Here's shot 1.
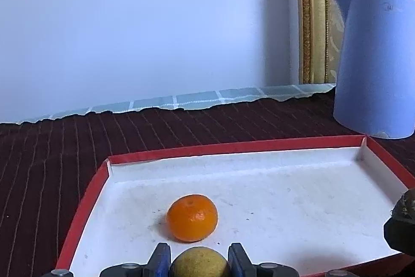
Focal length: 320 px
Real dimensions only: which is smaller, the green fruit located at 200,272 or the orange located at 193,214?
the green fruit
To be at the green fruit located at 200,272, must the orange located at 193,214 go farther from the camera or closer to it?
closer
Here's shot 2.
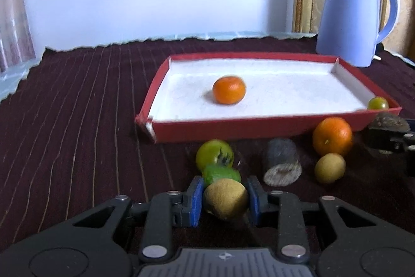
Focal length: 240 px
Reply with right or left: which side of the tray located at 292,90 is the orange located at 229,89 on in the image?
left
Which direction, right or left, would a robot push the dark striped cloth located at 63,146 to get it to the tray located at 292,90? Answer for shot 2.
right
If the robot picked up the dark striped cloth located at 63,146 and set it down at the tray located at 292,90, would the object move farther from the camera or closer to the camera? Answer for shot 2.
farther
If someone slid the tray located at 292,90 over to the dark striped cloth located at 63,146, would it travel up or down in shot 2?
down
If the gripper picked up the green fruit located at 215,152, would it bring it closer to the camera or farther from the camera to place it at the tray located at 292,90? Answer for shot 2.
farther
